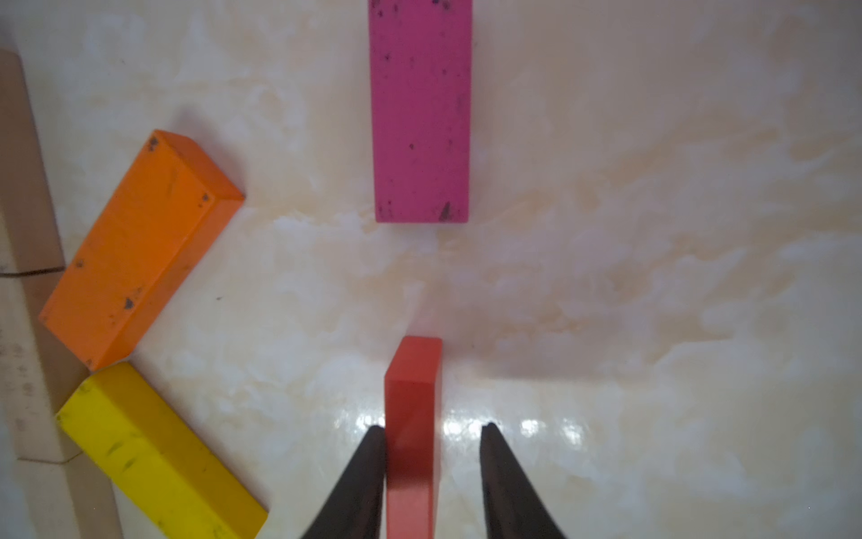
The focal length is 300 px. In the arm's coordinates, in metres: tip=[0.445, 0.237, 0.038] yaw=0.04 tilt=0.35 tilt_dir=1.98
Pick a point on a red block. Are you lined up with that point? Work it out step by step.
Red block: at (413, 396)
Going straight down, the gripper lands at: (428, 442)
Error right in the image ≈ -0.004 m
Error up in the image ≈ 0.018 m
Image right, in the arm's axes = (cos(yaw), sin(yaw)) = (cos(0.04), sin(0.04)) = (0.999, 0.040)
Image up, in the arm's axes = (-sin(yaw), cos(yaw)) = (-0.040, 0.999)
Move = error right · image right + error up · image up = -0.004 · (0.999, 0.040) + 0.018 · (-0.040, 0.999) = (-0.005, 0.018) m
New position = tip + move = (0.445, 0.237) + (-0.005, 0.018) = (0.440, 0.255) m
Length of the move = √((-0.005)² + 0.018²) = 0.019 m
Lined up (within 0.02 m)? 0.019 < 0.02, so yes
